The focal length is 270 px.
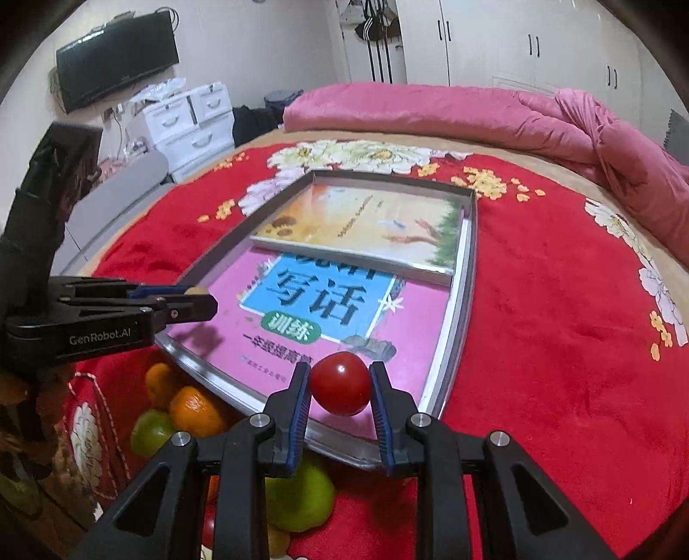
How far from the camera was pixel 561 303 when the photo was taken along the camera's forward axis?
0.168m

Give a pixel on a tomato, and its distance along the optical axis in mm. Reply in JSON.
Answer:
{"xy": [341, 383], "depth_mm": 100}

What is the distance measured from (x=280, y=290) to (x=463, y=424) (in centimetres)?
17.4

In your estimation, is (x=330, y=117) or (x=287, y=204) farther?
(x=330, y=117)

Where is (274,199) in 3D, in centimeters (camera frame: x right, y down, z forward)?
(-8.1, -12.4, 29.7)

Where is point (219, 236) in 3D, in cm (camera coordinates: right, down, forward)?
(-14.9, -7.9, 29.2)

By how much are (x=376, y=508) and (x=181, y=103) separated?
166.1 cm

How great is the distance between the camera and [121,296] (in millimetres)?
145

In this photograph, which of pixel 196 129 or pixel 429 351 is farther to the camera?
pixel 196 129

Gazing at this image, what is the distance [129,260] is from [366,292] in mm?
365

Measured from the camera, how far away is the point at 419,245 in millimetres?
227

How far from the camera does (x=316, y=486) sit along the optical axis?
10.6 cm

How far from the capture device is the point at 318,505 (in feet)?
0.329

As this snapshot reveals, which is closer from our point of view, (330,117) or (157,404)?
(157,404)

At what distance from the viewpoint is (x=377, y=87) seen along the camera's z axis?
0.626 metres

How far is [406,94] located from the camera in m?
0.562

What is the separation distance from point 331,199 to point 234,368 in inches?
9.07

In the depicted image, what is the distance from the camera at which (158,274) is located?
291mm
